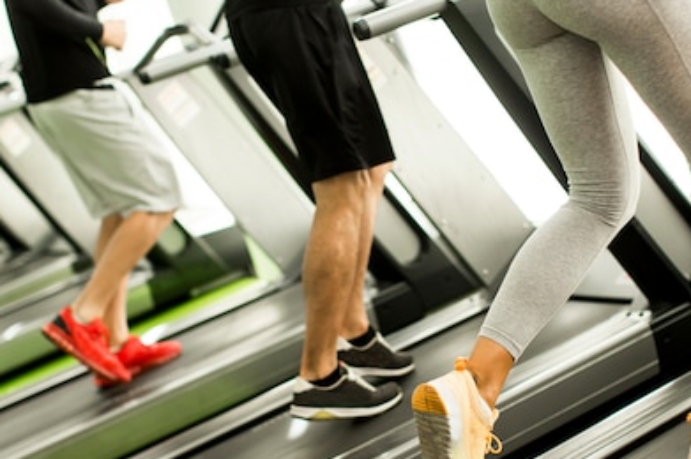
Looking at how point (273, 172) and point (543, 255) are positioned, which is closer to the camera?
point (543, 255)

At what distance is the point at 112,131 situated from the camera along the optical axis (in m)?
3.57

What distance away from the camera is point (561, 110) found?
181 centimetres

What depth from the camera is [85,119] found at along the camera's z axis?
3.54m

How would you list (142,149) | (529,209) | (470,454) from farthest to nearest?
(529,209) > (142,149) > (470,454)

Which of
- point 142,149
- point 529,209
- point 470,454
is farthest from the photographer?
point 529,209

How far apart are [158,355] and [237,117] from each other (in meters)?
0.97

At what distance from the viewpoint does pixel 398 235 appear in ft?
12.8

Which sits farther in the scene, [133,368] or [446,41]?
[446,41]

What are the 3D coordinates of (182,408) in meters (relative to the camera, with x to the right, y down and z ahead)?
(-0.47, 0.52, 3.44)

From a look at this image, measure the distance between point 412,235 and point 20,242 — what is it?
352 cm

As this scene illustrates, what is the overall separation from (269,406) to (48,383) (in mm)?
1209

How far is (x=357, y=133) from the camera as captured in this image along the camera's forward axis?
2.47m

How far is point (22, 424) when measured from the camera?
3698 millimetres

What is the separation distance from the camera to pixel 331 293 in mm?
2535

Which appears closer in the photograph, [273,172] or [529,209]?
[273,172]

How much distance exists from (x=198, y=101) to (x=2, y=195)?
275cm

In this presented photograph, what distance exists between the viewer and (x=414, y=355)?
322 cm

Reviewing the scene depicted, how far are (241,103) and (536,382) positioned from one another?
57.7 inches

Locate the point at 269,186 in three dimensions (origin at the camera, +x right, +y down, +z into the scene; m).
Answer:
(-0.28, -0.16, 4.37)

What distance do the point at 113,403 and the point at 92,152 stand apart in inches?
30.0

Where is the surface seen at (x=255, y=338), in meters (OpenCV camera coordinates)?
(-0.29, 0.35, 3.76)

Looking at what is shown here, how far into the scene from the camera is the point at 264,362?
3.57m
